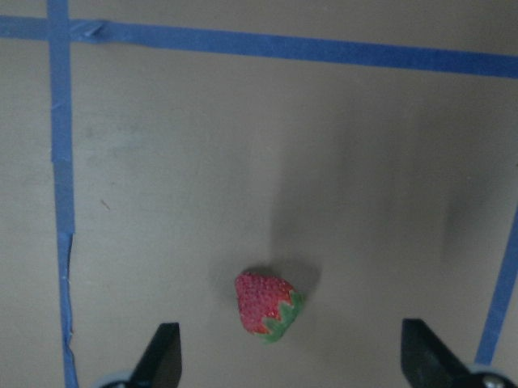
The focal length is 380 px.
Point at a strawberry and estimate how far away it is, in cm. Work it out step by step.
Position in the image: (270, 303)
Edges: (245, 328), (279, 278)
Size in pixels = √((279 - 245)² + (328 - 278)²) = 60 px
True size ≈ 2.9 cm
Distance from the camera = focal length × true size / size in pixels = 380 × 2.9 / 60 = 18.4 cm
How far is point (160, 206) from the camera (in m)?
0.195
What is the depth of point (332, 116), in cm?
18.2
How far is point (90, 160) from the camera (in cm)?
19.0
